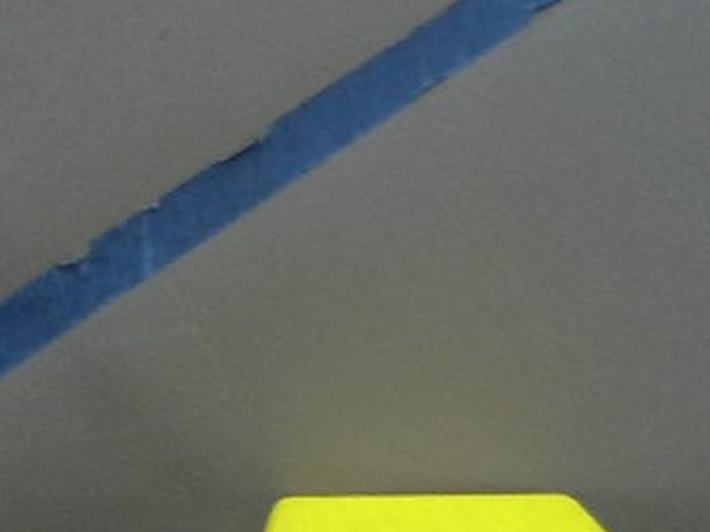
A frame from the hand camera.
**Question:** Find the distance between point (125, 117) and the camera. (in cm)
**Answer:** 16.1 cm

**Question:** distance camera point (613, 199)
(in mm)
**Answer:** 167 mm

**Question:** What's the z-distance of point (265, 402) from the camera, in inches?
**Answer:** 6.4 in

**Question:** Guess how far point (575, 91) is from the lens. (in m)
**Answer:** 0.166 m

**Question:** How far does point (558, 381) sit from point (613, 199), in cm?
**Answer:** 3.2 cm

